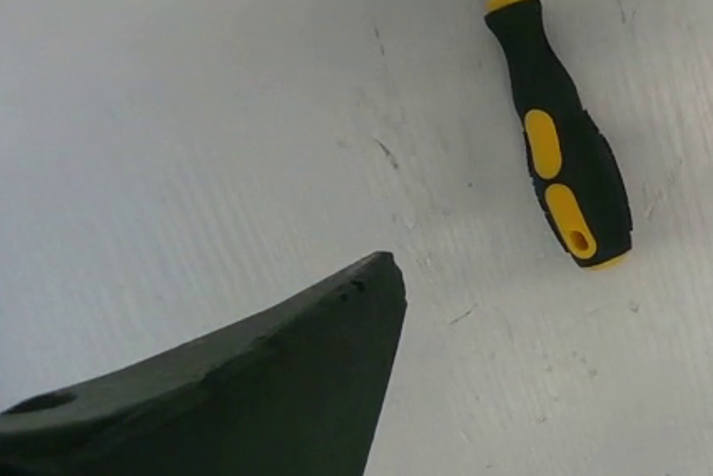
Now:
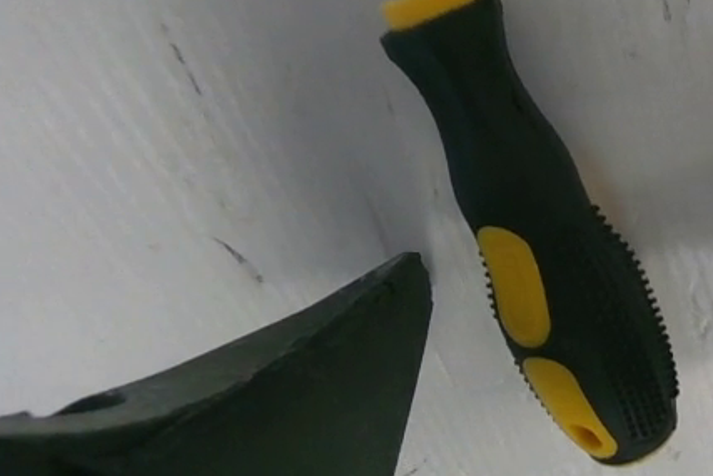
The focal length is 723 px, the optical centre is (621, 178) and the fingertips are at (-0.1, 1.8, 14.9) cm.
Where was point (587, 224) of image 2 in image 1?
[582, 118]
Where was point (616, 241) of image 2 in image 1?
[597, 131]
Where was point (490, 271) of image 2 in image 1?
[528, 139]
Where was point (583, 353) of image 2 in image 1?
[581, 181]
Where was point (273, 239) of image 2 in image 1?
[409, 142]
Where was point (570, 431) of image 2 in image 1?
[568, 236]
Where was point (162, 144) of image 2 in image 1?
[355, 83]
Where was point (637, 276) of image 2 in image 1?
[608, 150]
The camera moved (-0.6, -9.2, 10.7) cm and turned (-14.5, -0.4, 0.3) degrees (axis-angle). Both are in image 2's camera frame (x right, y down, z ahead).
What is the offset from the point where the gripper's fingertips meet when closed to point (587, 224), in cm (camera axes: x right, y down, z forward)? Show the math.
In image 1: (582, 118)
Lens distortion: small
Without the rotation = (582, 118) rotated by (14.5, 0.4, -0.3) degrees = (584, -74)
Parallax in y = -74 - 224 = -298 px
Pixels from centre = -74 - 178 = -252 px
Depth = (focal length · move down - pixels from centre · move ahead) / parallax = (723 · (-9.2) - (-252) · 10.7) / (-298) = (-6651.6 - (-2696.4)) / (-298) = -3955.2 / (-298) = 13.3 cm
Right of the camera = (x - centre x) · depth / focal length = (587 - 621) · 13.3 / 723 = -0.6 cm
Down from the camera = (y - centre y) · depth / focal length = (224 - 178) · 13.3 / 723 = 0.8 cm
From the fingertips = (right, down, depth) - fingertips = (-0.6, 0.8, 13.3) - (-0.1, 1.8, 14.9) = (-0.5, -1.0, -1.6) cm
Between the fingers? no
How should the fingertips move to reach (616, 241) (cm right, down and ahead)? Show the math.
In image 1: (597, 131)
Lens distortion: small
Without the rotation = (597, 131) rotated by (14.5, 0.4, -0.3) degrees = (600, -60)
Parallax in y = -60 - 241 = -301 px
Pixels from centre = -60 - 178 = -238 px
Depth = (focal length · move down - pixels from centre · move ahead) / parallax = (723 · (-9.2) - (-238) · 10.7) / (-301) = (-6651.6 - (-2546.6)) / (-301) = -4105 / (-301) = 13.6 cm
Right of the camera = (x - centre x) · depth / focal length = (616 - 621) · 13.6 / 723 = -0.1 cm
Down from the camera = (y - centre y) · depth / focal length = (241 - 178) · 13.6 / 723 = 1.2 cm
From the fingertips = (right, down, depth) - fingertips = (-0.1, 1.2, 13.6) - (-0.1, 1.8, 14.9) = (0.0, -0.6, -1.3) cm
Between the fingers? maybe
